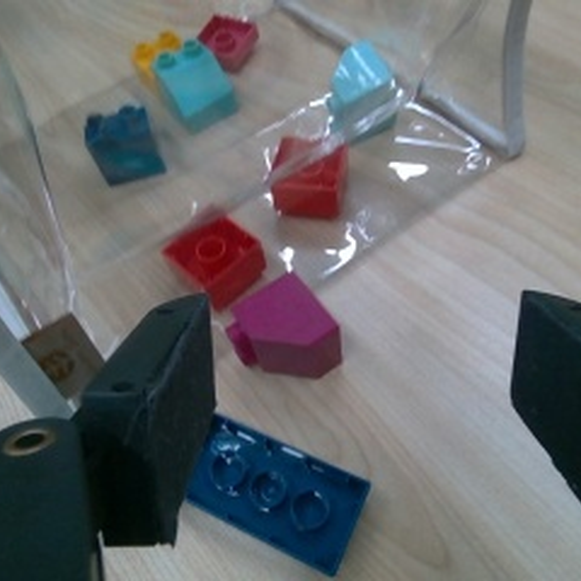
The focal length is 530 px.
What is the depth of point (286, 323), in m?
0.191
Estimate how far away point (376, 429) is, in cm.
19.9
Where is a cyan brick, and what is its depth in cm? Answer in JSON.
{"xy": [364, 78], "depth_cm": 25.5}
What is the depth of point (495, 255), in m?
0.237
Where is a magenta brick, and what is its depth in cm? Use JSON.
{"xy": [286, 332], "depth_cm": 19.0}
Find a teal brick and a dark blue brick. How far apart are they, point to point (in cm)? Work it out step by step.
Teal brick: at (197, 81), depth ≈ 28.2 cm
Dark blue brick: at (124, 144), depth ≈ 26.1 cm
Gap in the image plane ≈ 5.1 cm
Depth gap = 28.2 - 26.1 = 2.1 cm
Total distance = √(gap in the image plane² + depth gap²) = √(5.1² + 2.1²) = 5.5 cm
